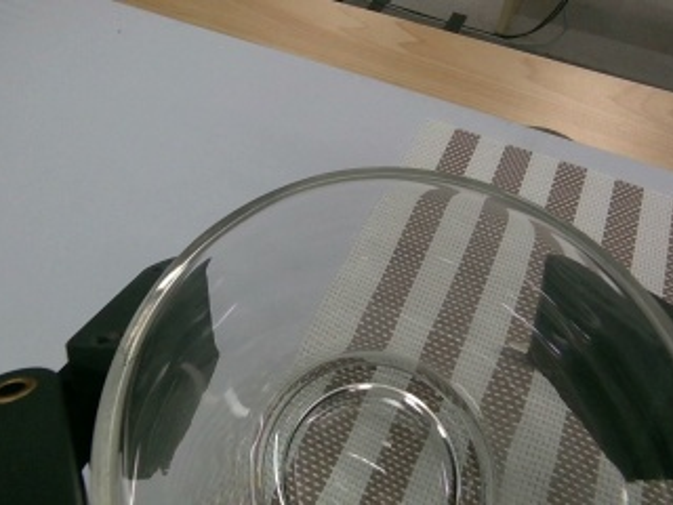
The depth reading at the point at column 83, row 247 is 17.1 cm.
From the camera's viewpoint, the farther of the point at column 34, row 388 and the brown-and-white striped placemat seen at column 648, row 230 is the brown-and-white striped placemat seen at column 648, row 230.
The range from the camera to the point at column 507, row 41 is 129.9 cm.
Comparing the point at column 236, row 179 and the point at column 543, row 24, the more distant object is the point at column 543, row 24.
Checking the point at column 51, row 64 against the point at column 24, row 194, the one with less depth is the point at column 24, row 194.
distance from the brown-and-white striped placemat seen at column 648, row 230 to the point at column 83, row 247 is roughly 21.3 cm
